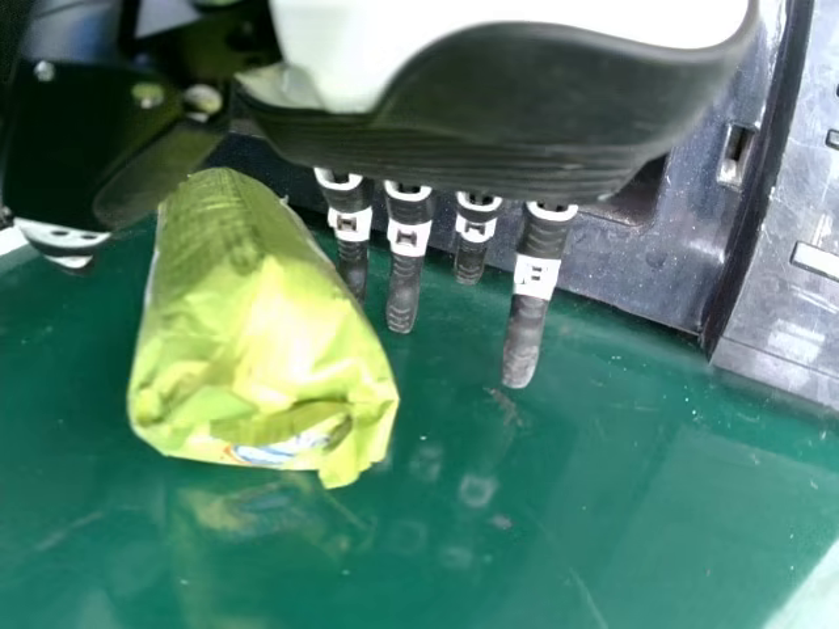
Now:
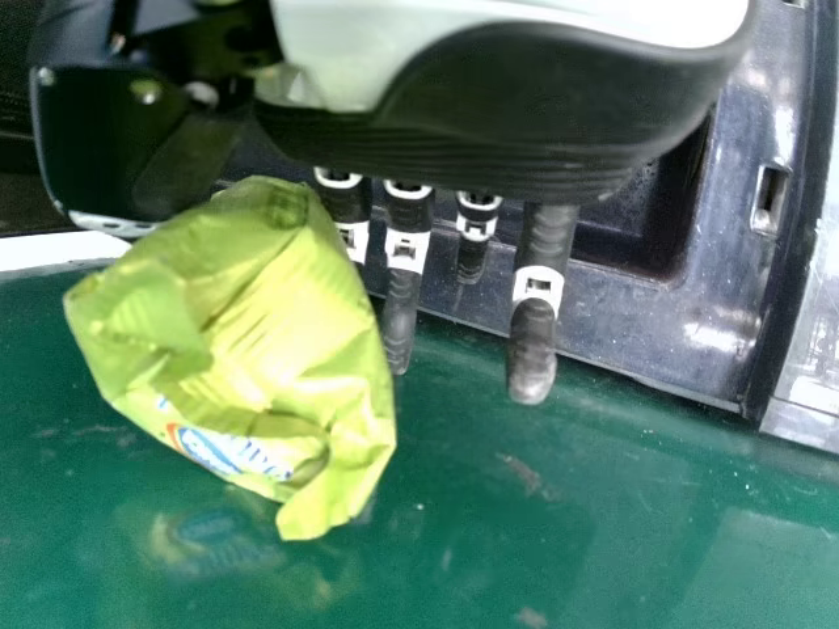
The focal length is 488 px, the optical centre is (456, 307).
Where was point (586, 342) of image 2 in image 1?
[566, 276]
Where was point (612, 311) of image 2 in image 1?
[589, 250]
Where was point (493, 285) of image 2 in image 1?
hidden
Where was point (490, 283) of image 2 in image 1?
hidden
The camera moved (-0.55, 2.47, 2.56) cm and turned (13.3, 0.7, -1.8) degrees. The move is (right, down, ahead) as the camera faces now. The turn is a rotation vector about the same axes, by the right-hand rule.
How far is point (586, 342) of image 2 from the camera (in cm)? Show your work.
In image 1: (566, 276)
Lens distortion: small
With the camera's turn undone = (566, 276) rotated by (-13.3, -0.7, 1.8) degrees = (560, 393)
Disparity in y = 393 - 342 = 51 px
Pixels from centre = 393 - 307 = 86 px
Depth = (focal length * move down - pixels from centre * move ahead) / disparity = (488 * 2.47 - 86 * 2.56) / 51 = (1205.36 - 220.16) / 51 = 985.2 / 51 = 19.3 cm
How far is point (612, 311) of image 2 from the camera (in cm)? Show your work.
In image 1: (589, 250)
Lens distortion: small
With the camera's turn undone = (589, 250) rotated by (-13.3, -0.7, 1.8) degrees = (583, 368)
Disparity in y = 368 - 311 = 57 px
Pixels from centre = 368 - 307 = 61 px
Depth = (focal length * move down - pixels from centre * move ahead) / disparity = (488 * 2.47 - 61 * 2.56) / 57 = (1205.36 - 156.16) / 57 = 1049.2 / 57 = 18.4 cm
